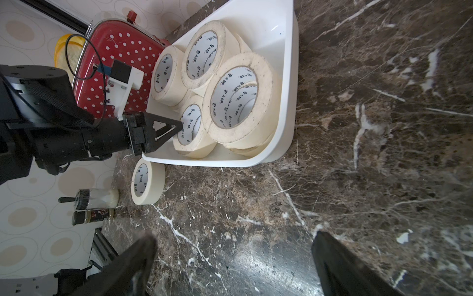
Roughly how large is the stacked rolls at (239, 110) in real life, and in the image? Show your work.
Physical span ≈ 12.1 cm
Edge pixels: (239, 151), (241, 52)
Span in the image = √((241 - 239)² + (151 - 52)²) = 99 px
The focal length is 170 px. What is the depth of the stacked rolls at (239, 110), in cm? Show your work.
Depth = focal length · physical span / span in the image = 170 · 12.1 / 99 = 20.8 cm
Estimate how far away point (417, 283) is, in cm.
14.4
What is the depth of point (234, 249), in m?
0.263
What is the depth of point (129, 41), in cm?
37.0
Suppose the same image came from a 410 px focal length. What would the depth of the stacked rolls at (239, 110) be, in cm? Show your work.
Depth = focal length · physical span / span in the image = 410 · 12.1 / 99 = 50.1 cm
